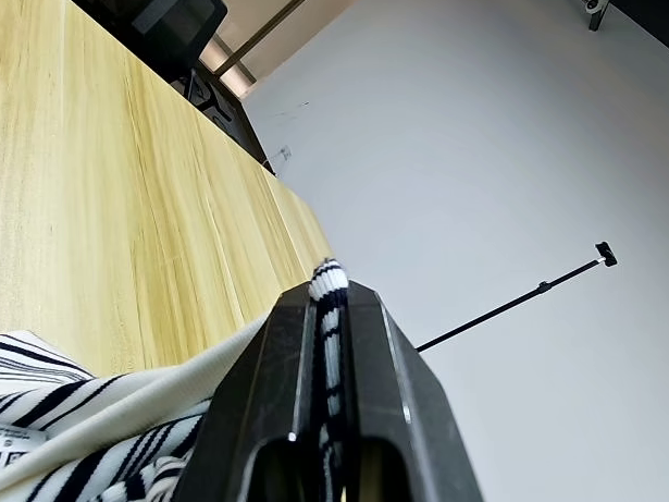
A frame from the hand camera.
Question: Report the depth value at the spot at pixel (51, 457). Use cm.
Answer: approx. 10.5 centimeters

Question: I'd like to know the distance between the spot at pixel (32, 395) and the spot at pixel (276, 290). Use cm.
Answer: approx. 40.2 centimeters

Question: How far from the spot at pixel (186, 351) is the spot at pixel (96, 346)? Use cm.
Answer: approx. 8.5 centimeters

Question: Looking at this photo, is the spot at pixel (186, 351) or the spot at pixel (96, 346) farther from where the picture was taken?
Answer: the spot at pixel (186, 351)

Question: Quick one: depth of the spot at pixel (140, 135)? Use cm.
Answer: approx. 46.7 centimeters

